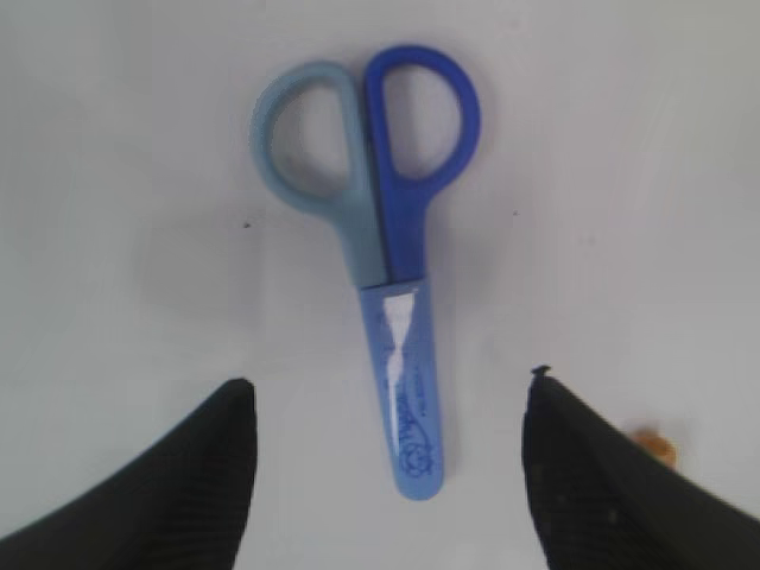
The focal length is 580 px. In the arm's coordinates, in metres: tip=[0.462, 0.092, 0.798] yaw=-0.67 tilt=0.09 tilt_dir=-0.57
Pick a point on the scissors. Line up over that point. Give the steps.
Scissors: pixel (375, 214)
Where the gripper would land: (378, 342)
Offset right in the image ≈ 0.000 m
Offset up in the image ≈ 0.034 m
Image right, in the arm's axes = (cos(yaw), sin(yaw)) = (cos(-0.67), sin(-0.67)) = (0.784, -0.621)
Image up, in the arm's axes = (-sin(yaw), cos(yaw)) = (0.621, 0.784)
Move = offset right * image right + offset up * image up = 0.000 * (0.784, -0.621) + 0.034 * (0.621, 0.784) = (0.021, 0.027) m
New position = tip + move = (0.462, 0.092) + (0.021, 0.027) = (0.483, 0.119) m
Length of the move = sqrt(0.021^2 + 0.027^2) = 0.034 m
Lined up to begin with (within 0.02 m)? 0.034 >= 0.02, so no
